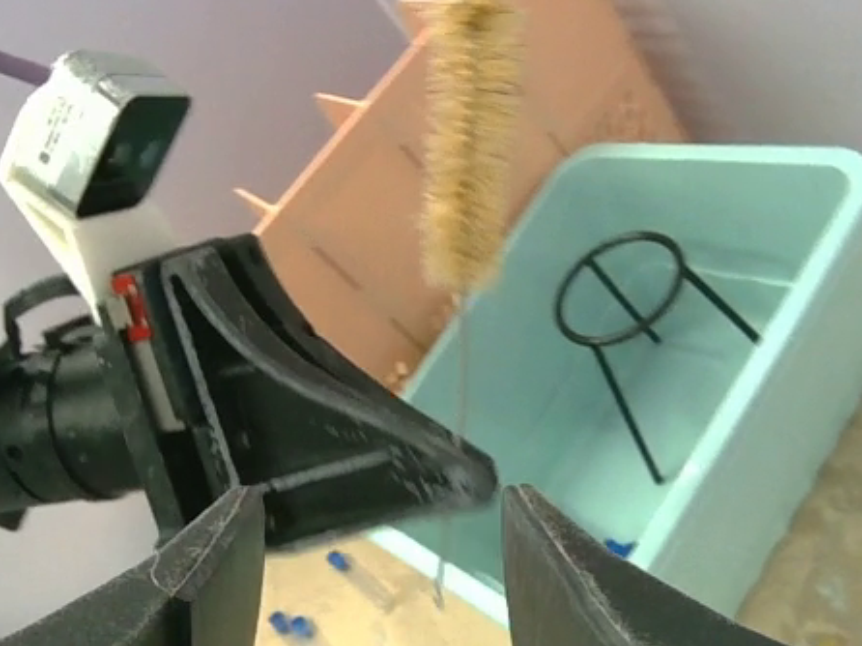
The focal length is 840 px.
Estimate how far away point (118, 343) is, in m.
0.25
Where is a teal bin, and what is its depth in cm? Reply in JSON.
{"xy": [741, 407], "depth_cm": 37.6}
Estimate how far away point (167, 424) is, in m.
0.26
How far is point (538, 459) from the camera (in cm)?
60.0
